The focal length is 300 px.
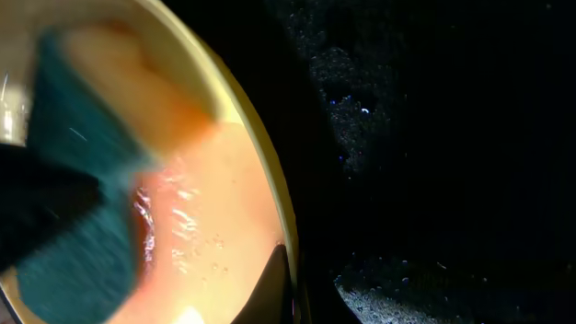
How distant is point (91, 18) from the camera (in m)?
0.10

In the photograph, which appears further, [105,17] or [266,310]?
[105,17]

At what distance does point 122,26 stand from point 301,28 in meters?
0.06

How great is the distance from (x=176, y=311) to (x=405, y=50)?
12.7 centimetres

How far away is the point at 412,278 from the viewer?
0.09m

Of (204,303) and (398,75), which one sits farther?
(204,303)

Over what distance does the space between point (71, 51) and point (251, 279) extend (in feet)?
0.34

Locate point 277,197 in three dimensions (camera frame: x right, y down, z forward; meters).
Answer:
(-0.003, 0.011, 0.089)

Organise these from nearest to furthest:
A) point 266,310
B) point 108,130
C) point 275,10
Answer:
1. point 266,310
2. point 275,10
3. point 108,130

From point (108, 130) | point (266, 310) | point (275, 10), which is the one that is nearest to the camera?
point (266, 310)

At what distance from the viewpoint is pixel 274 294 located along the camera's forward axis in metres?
0.07

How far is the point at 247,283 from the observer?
10.5 centimetres

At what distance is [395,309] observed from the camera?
0.302 feet

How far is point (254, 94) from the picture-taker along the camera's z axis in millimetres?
90

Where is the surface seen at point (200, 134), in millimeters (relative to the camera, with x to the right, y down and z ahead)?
(-29, -9, 99)

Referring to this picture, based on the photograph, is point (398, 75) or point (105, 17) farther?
point (105, 17)

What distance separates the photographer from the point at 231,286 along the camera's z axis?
4.31 inches

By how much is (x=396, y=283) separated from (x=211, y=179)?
0.07m

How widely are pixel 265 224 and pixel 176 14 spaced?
0.07 m

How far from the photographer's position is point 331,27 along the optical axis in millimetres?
80

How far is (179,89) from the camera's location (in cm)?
9.8

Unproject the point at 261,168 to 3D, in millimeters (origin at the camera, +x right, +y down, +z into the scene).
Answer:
(-8, 2, 91)
